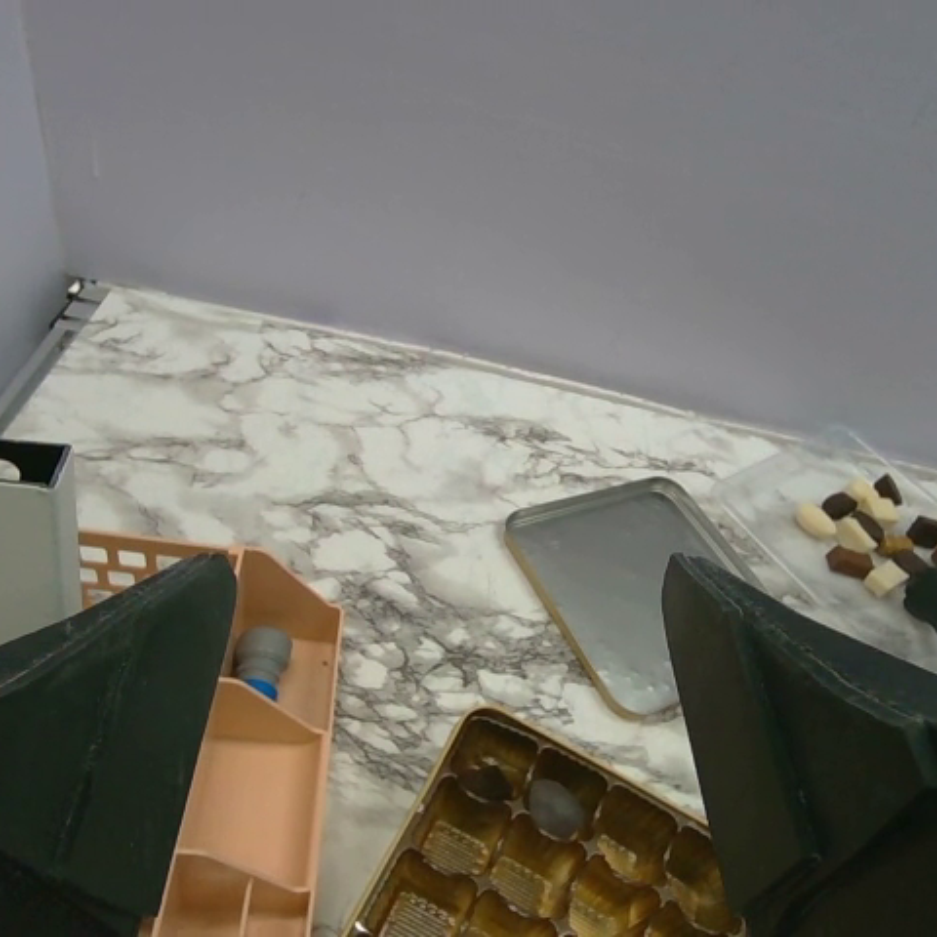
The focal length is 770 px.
How far to go forward till I'm level with the peach organizer at (243, 838)? 2.6 cm
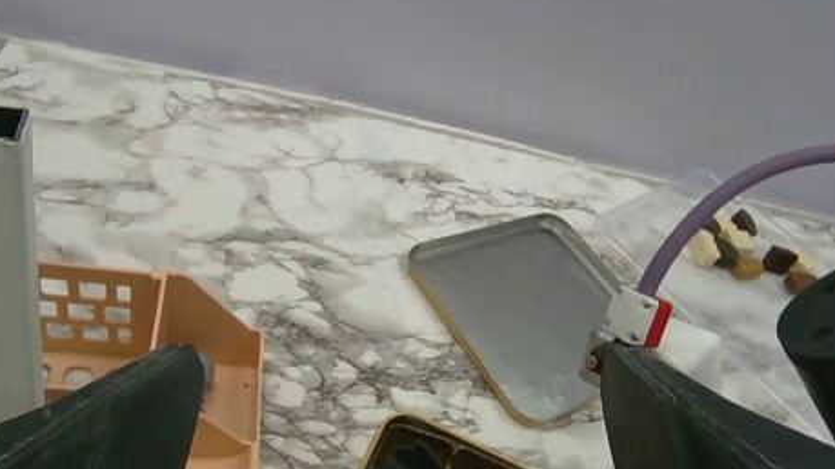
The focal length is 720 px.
How far to go forward till I'm level with the shallow orange plastic organiser at (104, 315)? 17.8 cm
